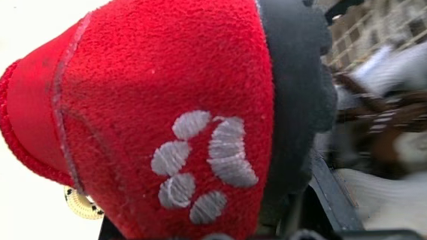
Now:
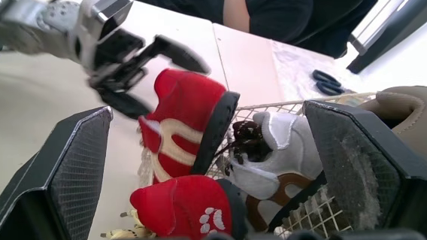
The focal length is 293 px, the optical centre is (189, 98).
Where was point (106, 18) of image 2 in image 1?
out of view
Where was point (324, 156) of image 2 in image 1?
on the gripper
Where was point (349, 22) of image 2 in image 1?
out of view
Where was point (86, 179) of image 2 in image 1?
on the gripper
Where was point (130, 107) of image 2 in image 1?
out of view
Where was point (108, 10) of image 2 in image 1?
out of view
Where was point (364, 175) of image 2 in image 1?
on the gripper
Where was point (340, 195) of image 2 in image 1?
on the gripper
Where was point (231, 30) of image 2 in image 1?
out of view
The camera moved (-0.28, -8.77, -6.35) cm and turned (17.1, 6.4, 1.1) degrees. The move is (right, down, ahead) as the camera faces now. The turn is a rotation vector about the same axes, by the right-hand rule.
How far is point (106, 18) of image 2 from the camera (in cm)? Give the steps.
In image 1: out of view, so can't triangulate
Estimated depth ≈ 26.5 cm
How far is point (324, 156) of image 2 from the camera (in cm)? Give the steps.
In image 1: it moves with the camera, so can't triangulate
Estimated depth ≈ 9.3 cm
